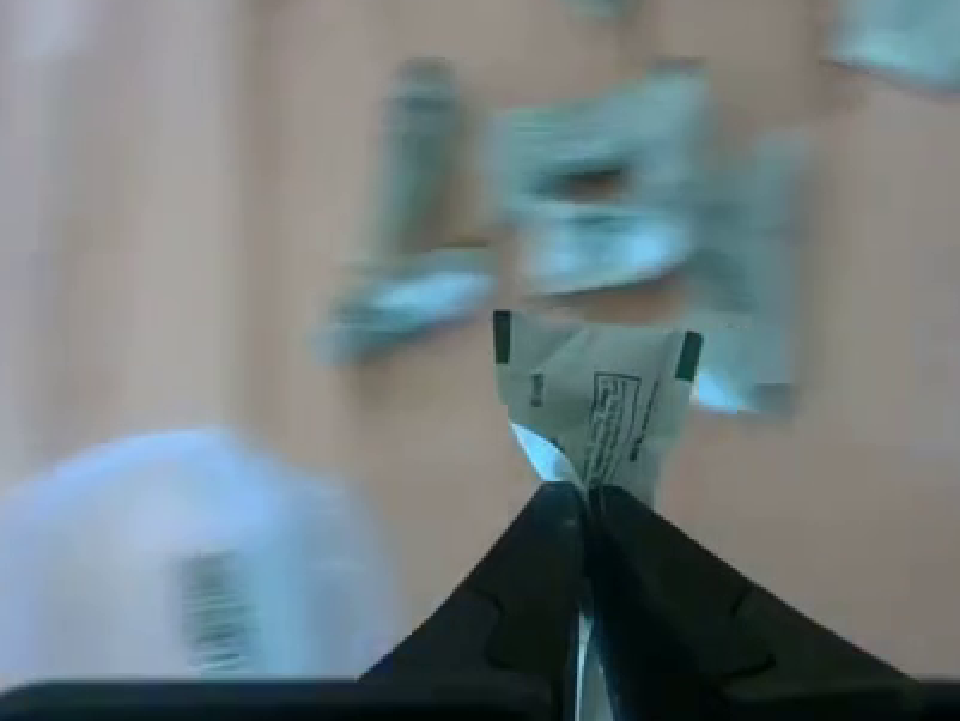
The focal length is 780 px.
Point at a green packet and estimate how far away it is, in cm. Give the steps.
Location: (594, 379)
Opposite edges: (583, 488), (599, 324)
Span in pixels = sqrt((599 - 583)**2 + (488 - 324)**2) = 165 px
Actual span ~ 2.3 cm
Depth = focal length * actual span / span in pixels = 780 * 2.3 / 165 = 10.9 cm
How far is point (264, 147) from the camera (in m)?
0.244
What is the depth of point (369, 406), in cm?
20.9
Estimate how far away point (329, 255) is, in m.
0.224
